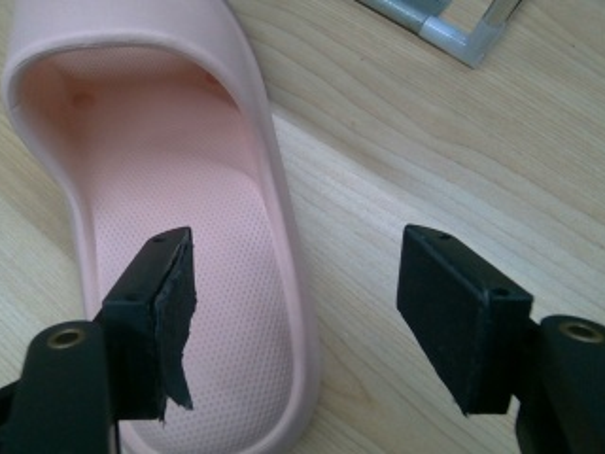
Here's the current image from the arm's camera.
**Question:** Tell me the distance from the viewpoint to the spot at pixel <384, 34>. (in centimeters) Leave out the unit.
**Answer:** 23.2

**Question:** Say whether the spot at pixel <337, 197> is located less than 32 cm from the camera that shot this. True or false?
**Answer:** true

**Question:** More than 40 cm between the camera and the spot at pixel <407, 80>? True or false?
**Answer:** false

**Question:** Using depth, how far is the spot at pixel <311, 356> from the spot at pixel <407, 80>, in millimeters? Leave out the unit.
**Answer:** 153

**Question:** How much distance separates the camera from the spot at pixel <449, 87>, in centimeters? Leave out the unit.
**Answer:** 22.4

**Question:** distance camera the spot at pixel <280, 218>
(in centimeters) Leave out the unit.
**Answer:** 16.3

